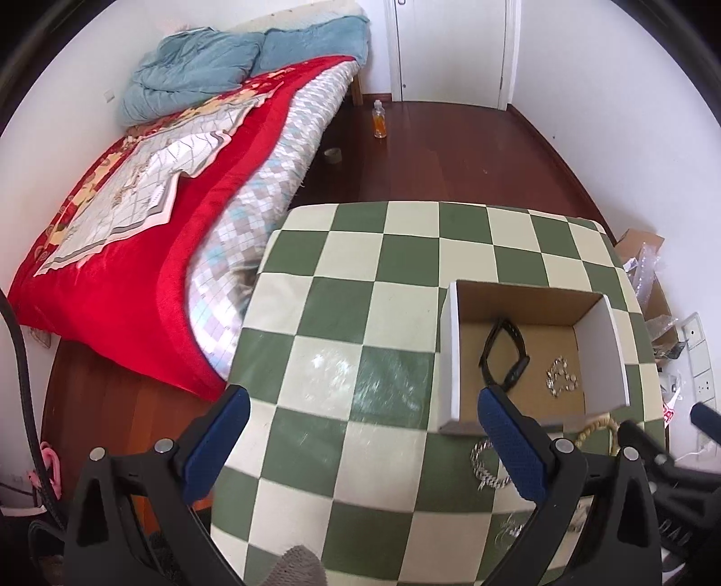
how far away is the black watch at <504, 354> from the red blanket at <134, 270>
~49.5 centimeters
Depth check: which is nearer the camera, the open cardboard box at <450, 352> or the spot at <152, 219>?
the open cardboard box at <450, 352>
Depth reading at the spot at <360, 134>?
~137.8 centimeters
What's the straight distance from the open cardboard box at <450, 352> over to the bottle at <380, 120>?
~146.7 centimeters
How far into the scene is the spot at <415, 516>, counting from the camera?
~18.8 centimeters
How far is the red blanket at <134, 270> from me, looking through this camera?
~30.5 centimeters
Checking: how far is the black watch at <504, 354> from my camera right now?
~25.3 centimeters
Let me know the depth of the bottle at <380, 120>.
~124.3 centimeters
